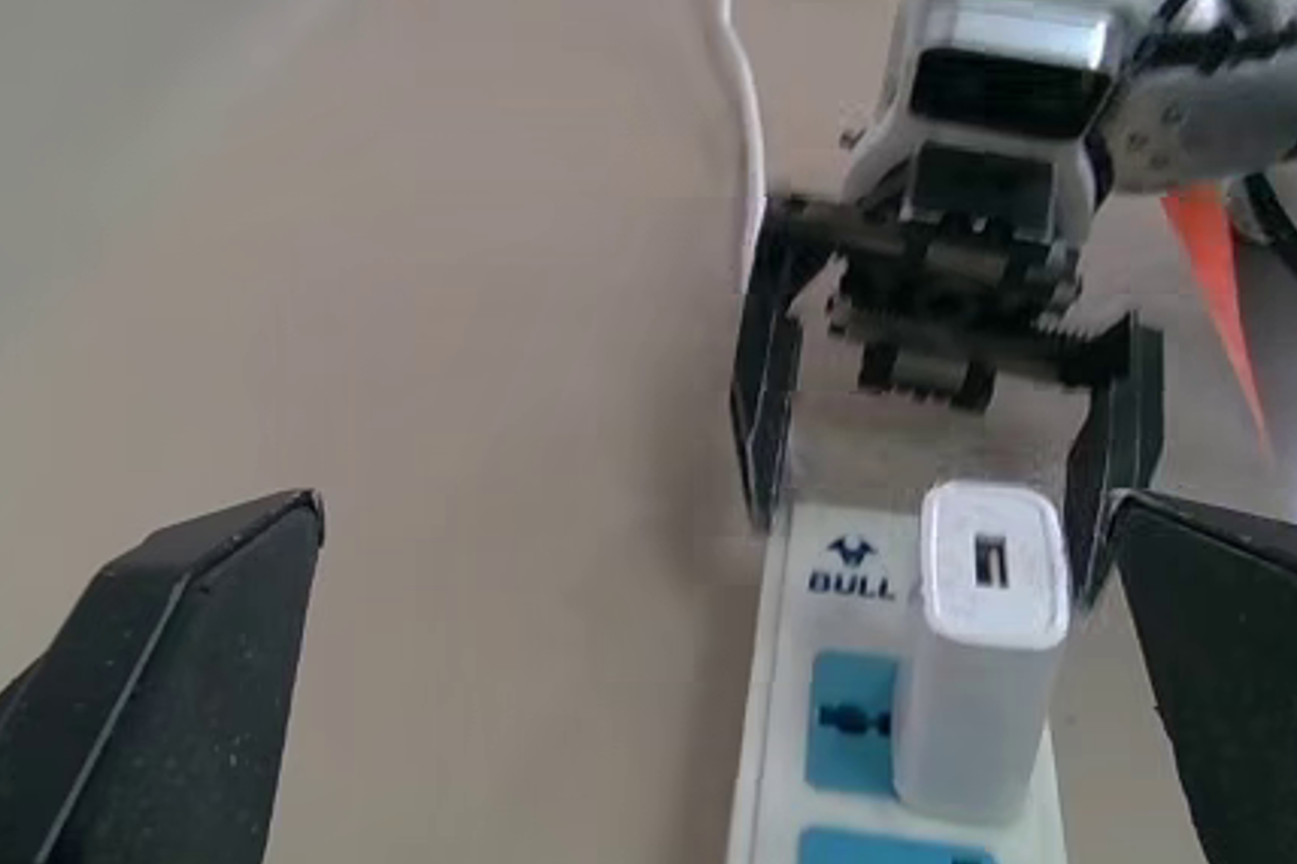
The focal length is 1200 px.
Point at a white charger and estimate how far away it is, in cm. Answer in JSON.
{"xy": [983, 683], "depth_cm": 19.3}
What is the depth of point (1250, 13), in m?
0.315
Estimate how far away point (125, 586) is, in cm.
7.7
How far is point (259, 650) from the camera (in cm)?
8.6
